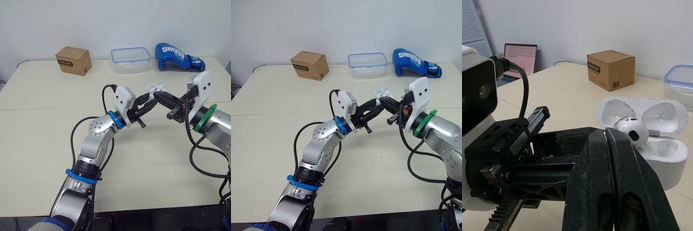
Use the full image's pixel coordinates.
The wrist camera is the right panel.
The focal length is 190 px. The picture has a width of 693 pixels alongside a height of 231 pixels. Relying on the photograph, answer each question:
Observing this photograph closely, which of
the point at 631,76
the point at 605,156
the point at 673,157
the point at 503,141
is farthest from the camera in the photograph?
the point at 631,76

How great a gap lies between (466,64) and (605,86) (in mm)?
562

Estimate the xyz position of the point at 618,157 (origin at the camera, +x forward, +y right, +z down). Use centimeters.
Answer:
(6.7, 1.5, 1.5)

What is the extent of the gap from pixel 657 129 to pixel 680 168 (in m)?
0.025

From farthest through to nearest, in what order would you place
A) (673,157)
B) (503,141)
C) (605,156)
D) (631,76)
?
(631,76)
(503,141)
(673,157)
(605,156)

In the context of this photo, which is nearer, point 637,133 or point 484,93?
point 637,133

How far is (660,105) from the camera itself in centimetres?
11.1

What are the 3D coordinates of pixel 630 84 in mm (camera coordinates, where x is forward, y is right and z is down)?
(660, 188, -111)

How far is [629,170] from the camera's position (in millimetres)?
62

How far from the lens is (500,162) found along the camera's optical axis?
127mm

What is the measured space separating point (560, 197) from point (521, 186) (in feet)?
0.087

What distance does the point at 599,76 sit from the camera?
66.9 centimetres

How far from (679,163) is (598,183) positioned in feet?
0.196

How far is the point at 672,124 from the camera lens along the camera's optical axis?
108 millimetres

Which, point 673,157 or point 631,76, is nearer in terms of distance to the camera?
point 673,157

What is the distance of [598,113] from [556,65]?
2.742ft

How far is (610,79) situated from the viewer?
0.624m

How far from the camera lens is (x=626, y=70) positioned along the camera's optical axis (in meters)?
0.633

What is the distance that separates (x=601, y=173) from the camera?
61 mm

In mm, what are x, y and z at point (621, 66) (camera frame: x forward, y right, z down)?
(621, 148, -165)

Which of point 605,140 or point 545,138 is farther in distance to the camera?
point 545,138

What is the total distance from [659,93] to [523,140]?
0.549 metres

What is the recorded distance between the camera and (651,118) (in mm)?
114
